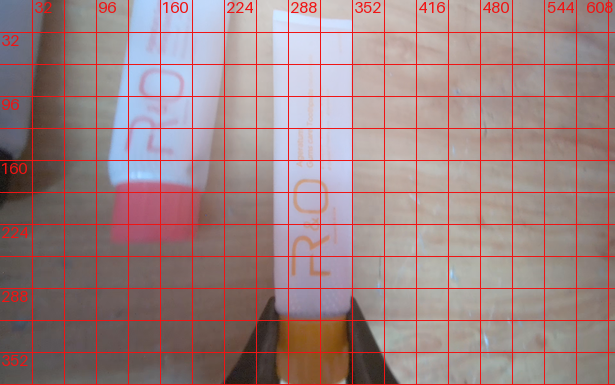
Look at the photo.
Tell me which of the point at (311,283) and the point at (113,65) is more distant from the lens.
the point at (113,65)
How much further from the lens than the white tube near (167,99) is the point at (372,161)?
approx. 4.6 centimeters
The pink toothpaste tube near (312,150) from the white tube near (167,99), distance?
approx. 6.1 centimeters
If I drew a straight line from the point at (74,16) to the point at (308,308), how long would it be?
approx. 16.3 centimeters
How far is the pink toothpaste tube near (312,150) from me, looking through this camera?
approx. 8.9 centimeters
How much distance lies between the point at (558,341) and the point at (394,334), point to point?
approx. 13.0 centimeters
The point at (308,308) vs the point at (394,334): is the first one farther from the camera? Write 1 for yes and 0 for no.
0
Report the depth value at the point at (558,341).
approx. 14.7 centimeters
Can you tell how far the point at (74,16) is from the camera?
approx. 10.2 centimeters
